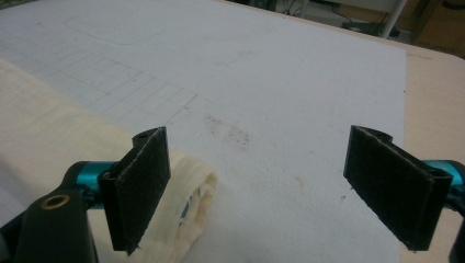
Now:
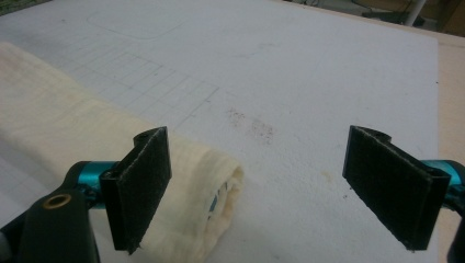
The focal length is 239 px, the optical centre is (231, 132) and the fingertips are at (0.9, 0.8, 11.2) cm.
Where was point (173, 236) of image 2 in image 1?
[145, 243]
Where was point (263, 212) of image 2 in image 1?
[237, 217]
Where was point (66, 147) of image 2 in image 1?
[36, 154]
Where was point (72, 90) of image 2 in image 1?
[46, 96]
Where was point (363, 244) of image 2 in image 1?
[332, 247]
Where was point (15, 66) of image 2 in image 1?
out of view
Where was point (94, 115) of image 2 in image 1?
[69, 122]
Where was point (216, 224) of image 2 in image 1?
[188, 230]
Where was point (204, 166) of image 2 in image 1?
[178, 172]
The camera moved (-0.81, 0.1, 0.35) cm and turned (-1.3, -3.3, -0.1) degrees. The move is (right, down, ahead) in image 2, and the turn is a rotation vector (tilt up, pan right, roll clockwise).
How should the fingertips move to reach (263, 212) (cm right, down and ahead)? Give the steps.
Match in image 1: (237, 217)
Lens distortion: small, but the point shifts too little to triangulate reliably
Depth by eye ≈ 15.5 cm
Right of the camera = (x − centre x) × depth ÷ focal length = (263 − 231) × 15.5 ÷ 239 = 2.1 cm
Down from the camera = (y − centre y) × depth ÷ focal length = (212 − 132) × 15.5 ÷ 239 = 5.2 cm
From the fingertips = (right, down, depth) − fingertips = (2.1, 5.2, 15.5) − (0.9, 0.8, 11.2) = (1.2, 4.4, 4.3) cm
Is that point where the fingertips would close? no
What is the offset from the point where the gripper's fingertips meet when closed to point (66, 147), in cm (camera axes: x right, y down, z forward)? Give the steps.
Match in image 1: (36, 154)
Lens distortion: small
Without the rotation = (36, 154) rotated by (1.3, 3.3, 0.1) degrees = (58, 147)
Shift in x = 58 − 66 = -8 px, too small to triangulate
Depth by eye ≈ 16.6 cm
Right of the camera ≈ -11.6 cm
Down from the camera ≈ 1.1 cm
From the fingertips = (right, down, depth) − fingertips = (-11.6, 1.1, 16.6) − (0.9, 0.8, 11.2) = (-12.5, 0.3, 5.4) cm
Is that point where the fingertips would close? no
